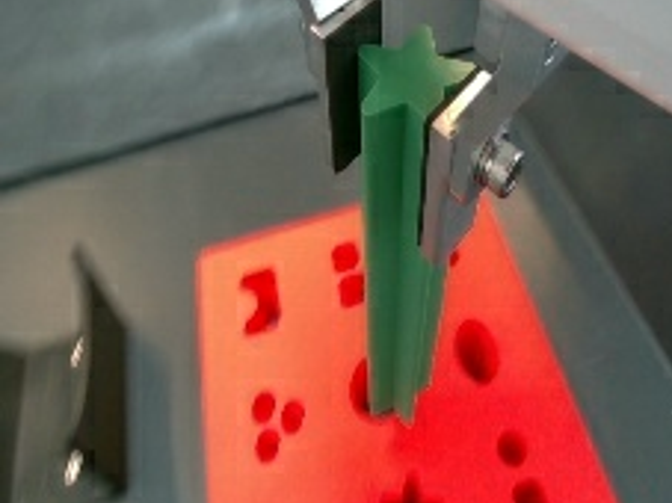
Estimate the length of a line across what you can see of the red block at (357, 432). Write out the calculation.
Real span ≈ 22.5 cm
Edge pixels: (209, 473), (560, 377)
Apparent span = √((560 - 209)² + (473 - 377)²) = 364 px
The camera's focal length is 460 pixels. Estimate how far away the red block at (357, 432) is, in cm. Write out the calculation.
Depth = focal length × real span / apparent span = 460 × 22.5 / 364 = 28.4 cm
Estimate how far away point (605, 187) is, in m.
0.400
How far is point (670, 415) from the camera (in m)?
0.336
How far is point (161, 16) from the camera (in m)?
0.475
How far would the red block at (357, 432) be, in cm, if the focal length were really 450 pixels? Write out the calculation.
Depth = focal length × real span / apparent span = 450 × 22.5 / 364 = 27.8 cm
